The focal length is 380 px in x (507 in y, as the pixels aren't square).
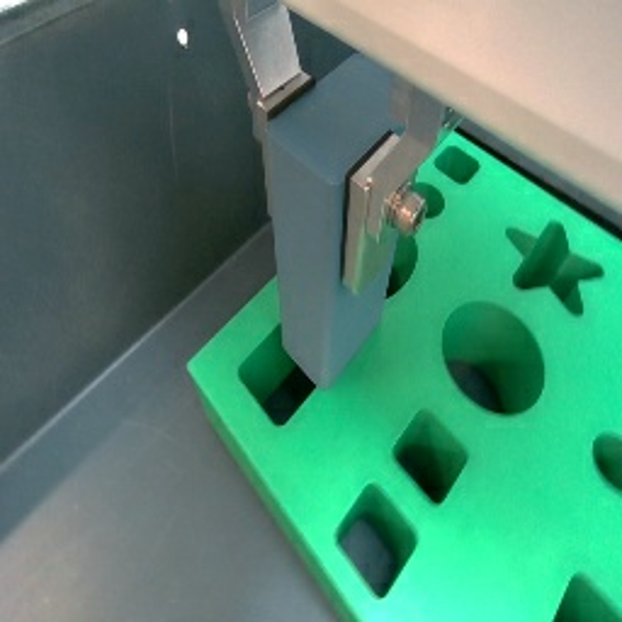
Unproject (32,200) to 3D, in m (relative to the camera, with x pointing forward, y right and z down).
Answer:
(0.197, -0.142, -0.043)

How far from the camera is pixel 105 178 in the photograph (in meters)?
0.217

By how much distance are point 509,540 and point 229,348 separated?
0.476 feet

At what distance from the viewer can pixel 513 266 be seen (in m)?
0.224

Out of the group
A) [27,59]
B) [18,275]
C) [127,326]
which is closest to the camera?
[27,59]

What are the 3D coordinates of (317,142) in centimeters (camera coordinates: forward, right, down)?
(11.4, 0.4, -3.8)

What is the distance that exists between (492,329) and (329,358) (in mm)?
113

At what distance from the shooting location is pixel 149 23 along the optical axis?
0.204 metres

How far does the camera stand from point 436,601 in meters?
0.148

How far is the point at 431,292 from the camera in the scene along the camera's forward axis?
0.708ft

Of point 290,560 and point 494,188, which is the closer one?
point 290,560

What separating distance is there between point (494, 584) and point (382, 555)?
0.060 m

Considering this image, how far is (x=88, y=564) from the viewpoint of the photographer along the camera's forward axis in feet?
0.656

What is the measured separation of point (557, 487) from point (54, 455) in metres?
0.270

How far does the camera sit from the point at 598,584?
5.93 inches

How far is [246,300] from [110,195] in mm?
101

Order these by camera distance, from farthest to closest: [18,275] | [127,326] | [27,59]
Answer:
[127,326], [18,275], [27,59]

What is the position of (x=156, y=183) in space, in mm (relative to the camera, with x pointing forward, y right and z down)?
(238, -93, -60)

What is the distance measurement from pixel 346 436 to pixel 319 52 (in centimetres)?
20.9

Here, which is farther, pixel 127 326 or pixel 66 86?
pixel 127 326

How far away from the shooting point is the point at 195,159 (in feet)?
0.820

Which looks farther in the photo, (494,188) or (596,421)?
(494,188)

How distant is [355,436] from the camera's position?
17.9cm
